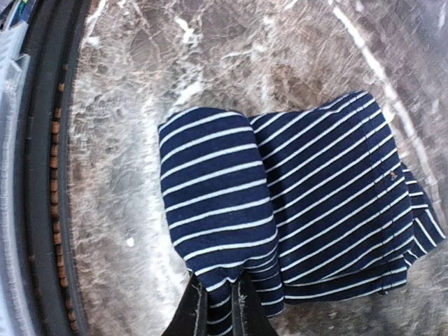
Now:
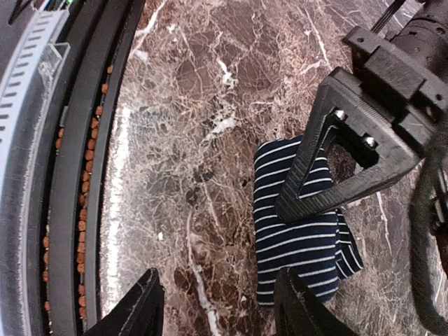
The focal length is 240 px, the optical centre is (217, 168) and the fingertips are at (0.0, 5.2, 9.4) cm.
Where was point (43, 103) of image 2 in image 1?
[11, 121]
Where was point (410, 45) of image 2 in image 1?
out of view
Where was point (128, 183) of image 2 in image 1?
[91, 186]
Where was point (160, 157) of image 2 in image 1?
[119, 148]
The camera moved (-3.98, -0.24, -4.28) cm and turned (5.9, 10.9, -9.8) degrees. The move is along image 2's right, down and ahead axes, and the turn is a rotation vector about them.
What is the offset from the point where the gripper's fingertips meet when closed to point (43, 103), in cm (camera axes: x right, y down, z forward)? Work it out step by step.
Match in image 1: (11, 121)
Lens distortion: too large to triangulate
Depth by eye ≈ 15.3 cm
Right of the camera ≈ -14.0 cm
Down from the camera ≈ -5.1 cm
Offset = (right, down, depth) - fingertips = (-14.0, -5.1, 15.3) - (0.0, 5.2, 9.4) = (-14.0, -10.3, 5.9) cm
Between the fingers? no
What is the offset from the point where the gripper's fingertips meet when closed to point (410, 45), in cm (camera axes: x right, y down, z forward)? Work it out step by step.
Match in image 1: out of view, so can't triangulate
Depth by eye ≈ 9.5 cm
Right of the camera ≈ 11.2 cm
Down from the camera ≈ -7.2 cm
Offset = (right, down, depth) - fingertips = (11.2, -7.2, 9.5) - (0.0, 5.2, 9.4) = (11.2, -12.4, 0.1) cm
Between the fingers? no
